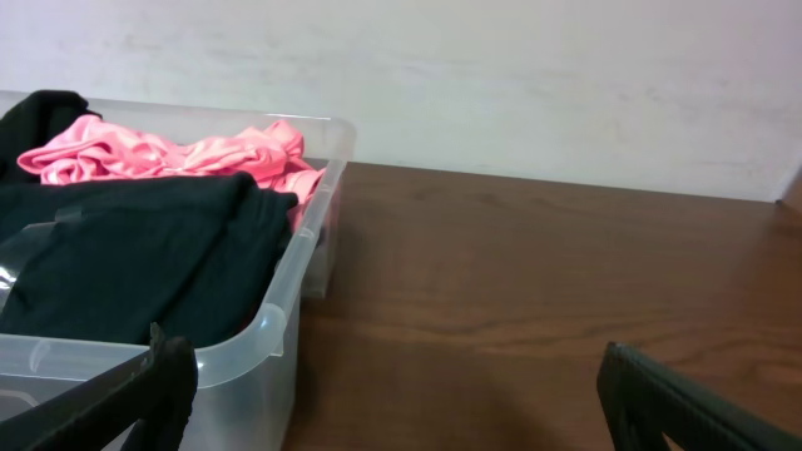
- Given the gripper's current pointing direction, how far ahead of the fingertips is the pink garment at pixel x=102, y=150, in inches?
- 7.3 in
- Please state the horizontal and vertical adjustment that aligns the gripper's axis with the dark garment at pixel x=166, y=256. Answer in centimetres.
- left by 11.3 cm; down by 2.5 cm
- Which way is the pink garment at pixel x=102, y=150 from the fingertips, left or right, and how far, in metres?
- left by 0.194 m
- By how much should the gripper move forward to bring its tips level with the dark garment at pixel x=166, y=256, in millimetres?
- 100 mm
